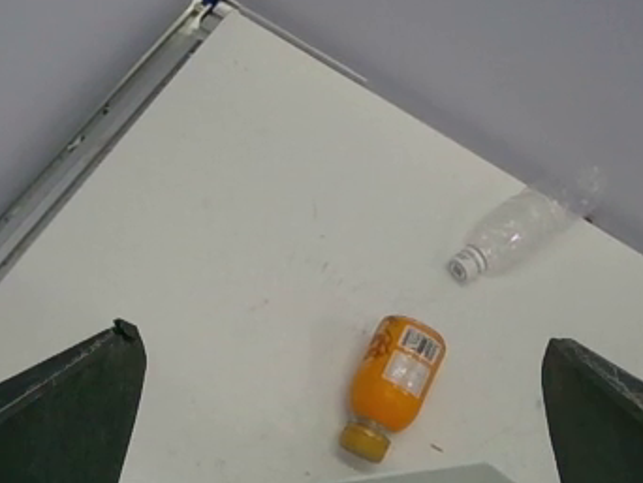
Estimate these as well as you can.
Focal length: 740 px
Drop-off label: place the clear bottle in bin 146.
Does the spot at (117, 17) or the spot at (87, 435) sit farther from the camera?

The spot at (117, 17).

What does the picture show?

An orange bottle and a clear plastic bottle lie on a white surface, with dark gripper fingers at the edges.

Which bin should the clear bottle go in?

Bin 146.

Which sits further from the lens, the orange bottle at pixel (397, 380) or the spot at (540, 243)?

The spot at (540, 243).

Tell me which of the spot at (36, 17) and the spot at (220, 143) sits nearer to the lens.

The spot at (36, 17).

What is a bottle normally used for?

It is used for holding drinks or other liquids.

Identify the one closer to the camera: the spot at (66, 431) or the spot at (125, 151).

The spot at (66, 431).

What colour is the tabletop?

White.

